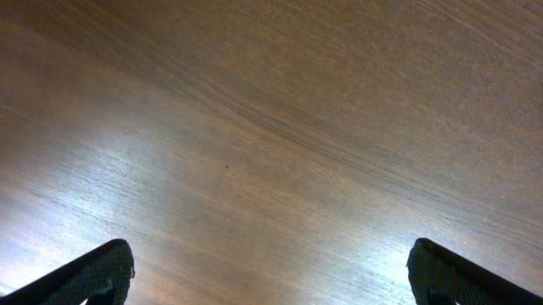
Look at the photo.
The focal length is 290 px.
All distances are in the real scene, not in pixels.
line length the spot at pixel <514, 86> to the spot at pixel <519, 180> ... 10 centimetres
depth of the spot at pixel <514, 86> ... 27 centimetres
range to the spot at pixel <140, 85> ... 30 centimetres
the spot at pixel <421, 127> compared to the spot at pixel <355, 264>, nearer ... the spot at pixel <421, 127>
